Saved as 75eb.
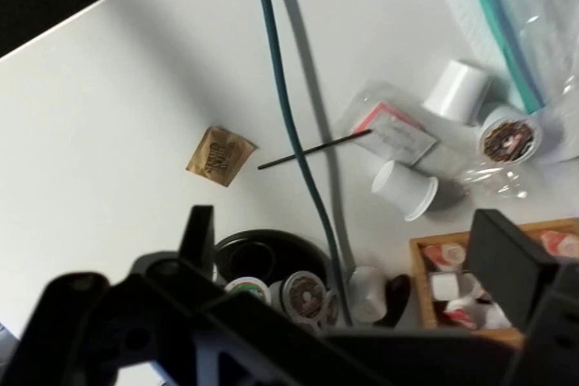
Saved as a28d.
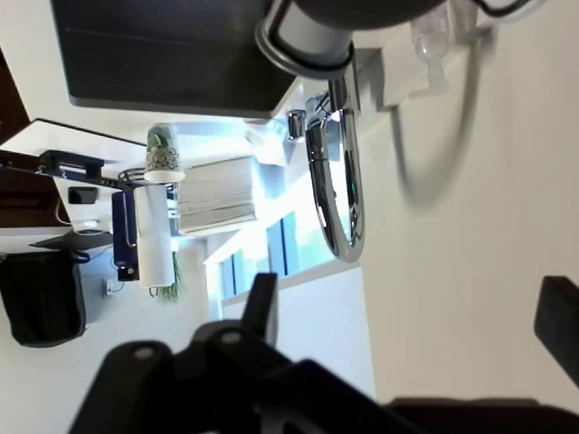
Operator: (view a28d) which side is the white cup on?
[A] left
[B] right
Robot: A
